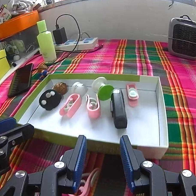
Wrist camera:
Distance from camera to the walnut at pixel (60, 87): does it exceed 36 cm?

No

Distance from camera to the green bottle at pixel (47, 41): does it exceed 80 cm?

No

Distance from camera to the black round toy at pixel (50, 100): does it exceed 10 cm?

Yes

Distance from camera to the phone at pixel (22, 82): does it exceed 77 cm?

No

